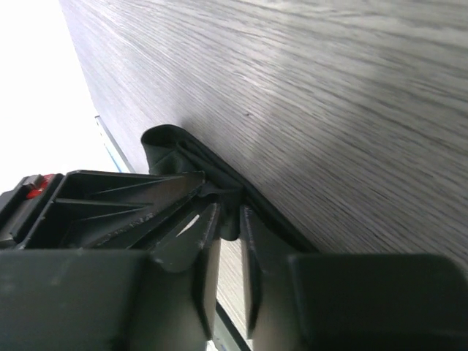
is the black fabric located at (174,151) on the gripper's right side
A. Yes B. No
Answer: B
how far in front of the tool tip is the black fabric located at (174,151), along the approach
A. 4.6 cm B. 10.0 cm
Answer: A
